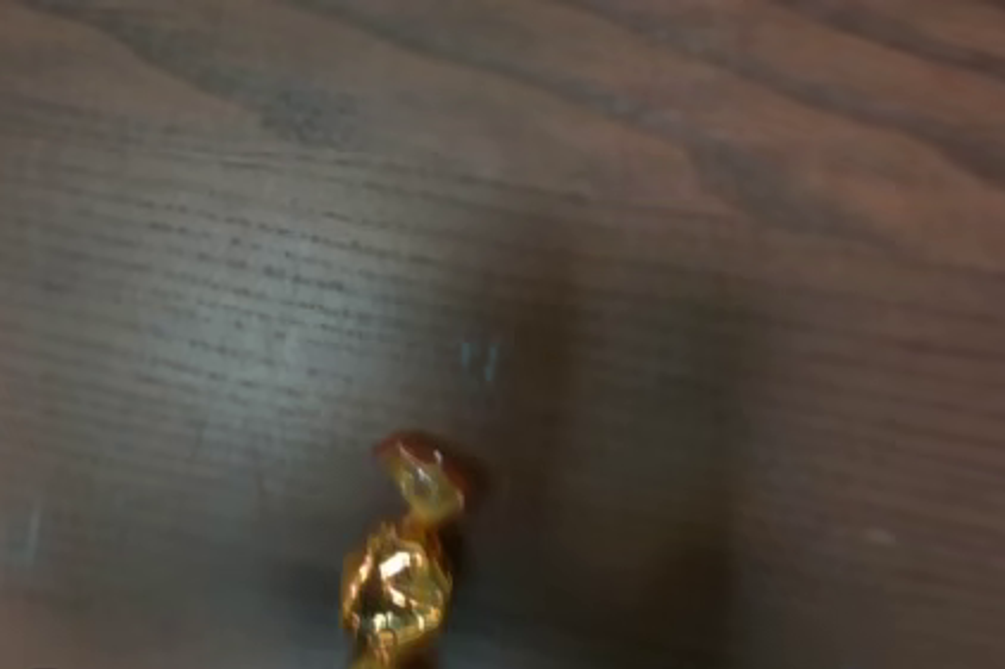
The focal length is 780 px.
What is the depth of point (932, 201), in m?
0.145
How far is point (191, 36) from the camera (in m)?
0.147
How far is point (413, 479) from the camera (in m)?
0.145
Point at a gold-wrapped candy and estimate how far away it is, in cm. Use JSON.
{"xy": [396, 584], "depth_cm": 14.3}
